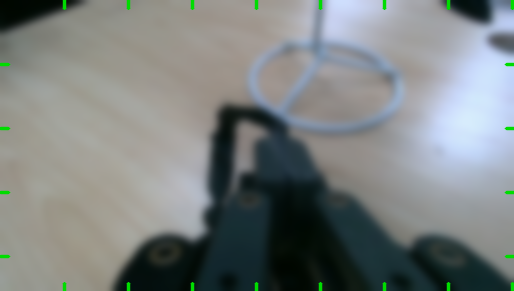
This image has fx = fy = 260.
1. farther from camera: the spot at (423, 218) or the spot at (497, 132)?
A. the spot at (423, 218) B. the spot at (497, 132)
B
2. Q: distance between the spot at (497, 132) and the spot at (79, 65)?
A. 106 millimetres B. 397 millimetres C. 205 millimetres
B
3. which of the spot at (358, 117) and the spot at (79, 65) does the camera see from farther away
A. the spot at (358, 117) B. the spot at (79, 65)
B
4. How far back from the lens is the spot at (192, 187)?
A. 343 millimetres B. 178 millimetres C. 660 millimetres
B
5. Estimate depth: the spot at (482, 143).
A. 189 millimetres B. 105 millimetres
A
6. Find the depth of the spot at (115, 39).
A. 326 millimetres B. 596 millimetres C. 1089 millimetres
A
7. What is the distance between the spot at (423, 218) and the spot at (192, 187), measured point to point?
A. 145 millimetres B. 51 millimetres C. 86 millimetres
A
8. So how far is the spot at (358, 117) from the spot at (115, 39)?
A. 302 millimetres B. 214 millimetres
A
